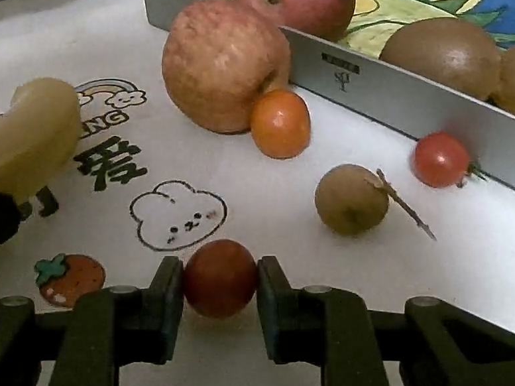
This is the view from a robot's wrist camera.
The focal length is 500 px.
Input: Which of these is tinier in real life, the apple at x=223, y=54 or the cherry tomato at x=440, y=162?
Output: the cherry tomato
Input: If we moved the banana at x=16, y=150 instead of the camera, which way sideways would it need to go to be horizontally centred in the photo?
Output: right
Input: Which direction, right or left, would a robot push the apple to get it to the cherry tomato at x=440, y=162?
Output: right
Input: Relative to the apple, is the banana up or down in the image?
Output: down
